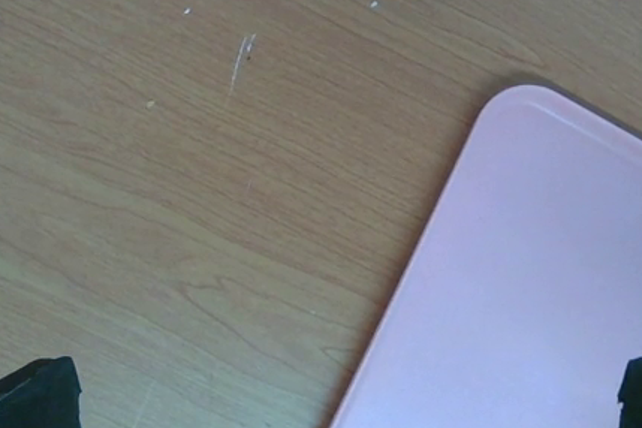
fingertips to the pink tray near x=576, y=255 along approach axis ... 22 cm.
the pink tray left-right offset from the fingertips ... Right: 13 cm.
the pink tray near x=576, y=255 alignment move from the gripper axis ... Right: 13 cm, down: 11 cm.
